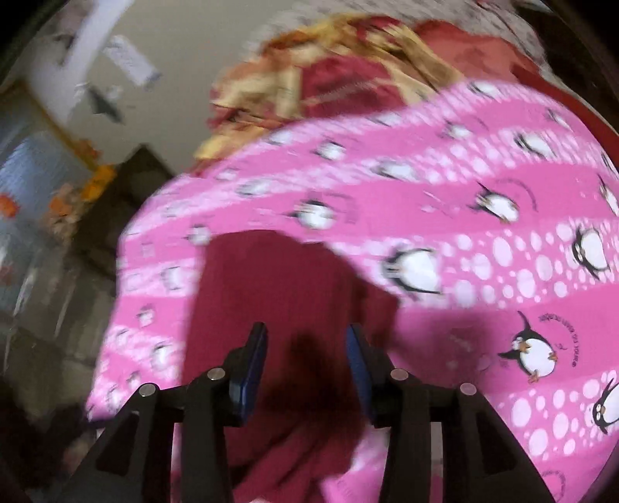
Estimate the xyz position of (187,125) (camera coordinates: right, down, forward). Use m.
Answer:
(-0.775, -0.927, 1.216)

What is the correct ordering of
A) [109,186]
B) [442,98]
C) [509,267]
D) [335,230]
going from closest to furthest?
[509,267], [335,230], [442,98], [109,186]

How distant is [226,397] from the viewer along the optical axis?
0.07 m

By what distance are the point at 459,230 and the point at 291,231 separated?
0.546 ft

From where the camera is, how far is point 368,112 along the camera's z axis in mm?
495

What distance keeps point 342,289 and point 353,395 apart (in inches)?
3.50

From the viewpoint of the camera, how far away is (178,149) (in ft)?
4.65

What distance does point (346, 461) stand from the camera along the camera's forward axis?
139mm

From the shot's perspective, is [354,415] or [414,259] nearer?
[354,415]

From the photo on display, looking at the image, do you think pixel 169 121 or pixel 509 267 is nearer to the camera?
pixel 509 267

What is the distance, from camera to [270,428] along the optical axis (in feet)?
0.53

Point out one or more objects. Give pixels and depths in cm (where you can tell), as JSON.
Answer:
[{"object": "blanket", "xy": [484, 240], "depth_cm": 16.3}, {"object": "dark cabinet", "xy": [116, 201]}]

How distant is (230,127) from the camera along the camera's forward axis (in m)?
0.51

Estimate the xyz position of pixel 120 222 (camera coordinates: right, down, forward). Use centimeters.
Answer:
(-188.5, -45.0, 185.6)

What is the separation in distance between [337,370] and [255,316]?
8.5 cm

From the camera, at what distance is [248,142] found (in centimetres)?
42.5

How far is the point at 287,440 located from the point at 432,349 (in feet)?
0.46

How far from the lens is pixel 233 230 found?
289mm
